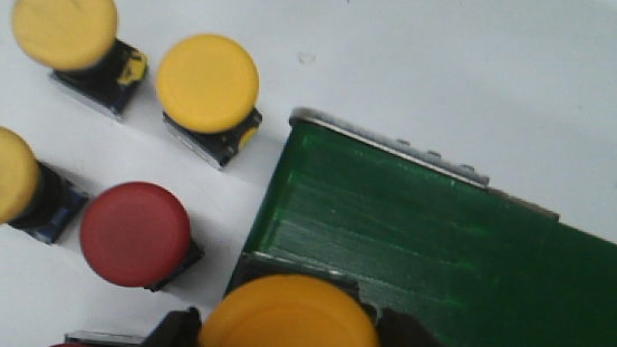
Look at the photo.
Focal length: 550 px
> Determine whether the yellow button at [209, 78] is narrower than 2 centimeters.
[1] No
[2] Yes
[1] No
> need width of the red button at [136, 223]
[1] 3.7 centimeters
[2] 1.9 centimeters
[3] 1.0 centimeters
[1] 3.7 centimeters
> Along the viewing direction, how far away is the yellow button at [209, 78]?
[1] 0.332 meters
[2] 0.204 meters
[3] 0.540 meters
[2] 0.204 meters
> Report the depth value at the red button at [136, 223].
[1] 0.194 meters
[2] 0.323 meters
[1] 0.194 meters
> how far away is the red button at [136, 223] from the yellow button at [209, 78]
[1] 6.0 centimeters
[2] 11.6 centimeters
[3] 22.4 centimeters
[1] 6.0 centimeters
